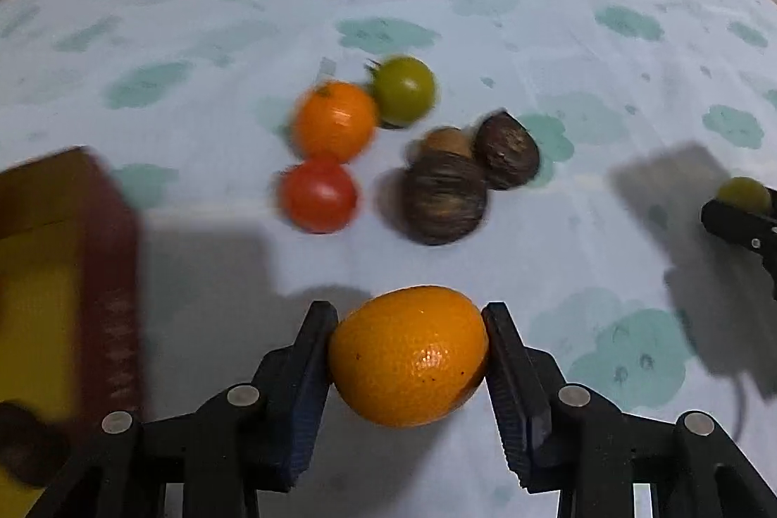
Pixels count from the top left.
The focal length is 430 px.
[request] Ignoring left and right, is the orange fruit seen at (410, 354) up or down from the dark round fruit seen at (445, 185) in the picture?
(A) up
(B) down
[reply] (B) down
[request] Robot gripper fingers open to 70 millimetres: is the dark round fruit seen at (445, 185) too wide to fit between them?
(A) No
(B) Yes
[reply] (A) No
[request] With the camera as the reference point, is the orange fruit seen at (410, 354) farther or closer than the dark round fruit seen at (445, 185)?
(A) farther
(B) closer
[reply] (B) closer
